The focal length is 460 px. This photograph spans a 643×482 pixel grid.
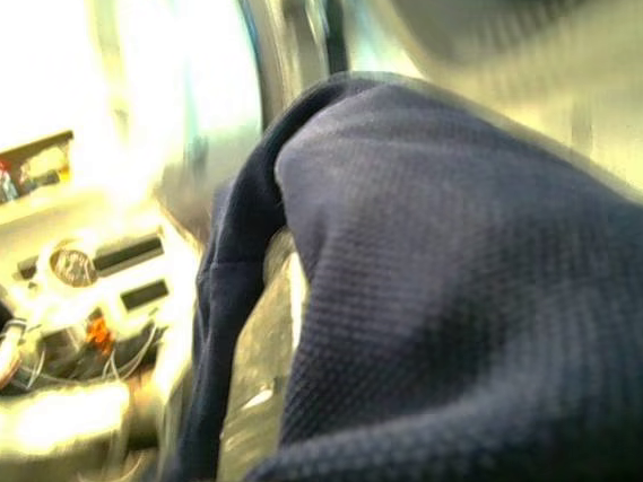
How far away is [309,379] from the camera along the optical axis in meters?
0.08

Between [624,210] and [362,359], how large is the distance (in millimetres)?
51

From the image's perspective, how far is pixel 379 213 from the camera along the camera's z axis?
0.271 ft

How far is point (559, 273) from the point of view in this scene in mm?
70

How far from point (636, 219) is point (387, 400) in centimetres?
5.1

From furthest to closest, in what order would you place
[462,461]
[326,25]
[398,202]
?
[326,25]
[398,202]
[462,461]

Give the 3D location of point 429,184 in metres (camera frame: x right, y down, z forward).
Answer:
(0.020, -0.010, 0.084)

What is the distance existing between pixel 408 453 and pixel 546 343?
2.5 centimetres

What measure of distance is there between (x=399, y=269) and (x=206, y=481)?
0.12 meters

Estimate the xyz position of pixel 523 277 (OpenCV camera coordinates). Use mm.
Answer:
(31, 6, 70)

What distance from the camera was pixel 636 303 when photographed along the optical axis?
6.6cm

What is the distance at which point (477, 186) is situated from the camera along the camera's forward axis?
82 millimetres

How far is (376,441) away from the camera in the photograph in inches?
2.56

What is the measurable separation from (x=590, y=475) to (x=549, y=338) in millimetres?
18

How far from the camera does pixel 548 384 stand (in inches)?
2.39

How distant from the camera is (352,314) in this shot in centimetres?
7.6

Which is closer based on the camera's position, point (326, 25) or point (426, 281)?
point (426, 281)

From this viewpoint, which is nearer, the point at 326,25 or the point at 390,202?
the point at 390,202

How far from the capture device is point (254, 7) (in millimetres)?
352

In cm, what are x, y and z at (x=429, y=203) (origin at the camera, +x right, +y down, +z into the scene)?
(1.9, -0.7, 8.1)

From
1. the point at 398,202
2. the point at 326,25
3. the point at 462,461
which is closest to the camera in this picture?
the point at 462,461
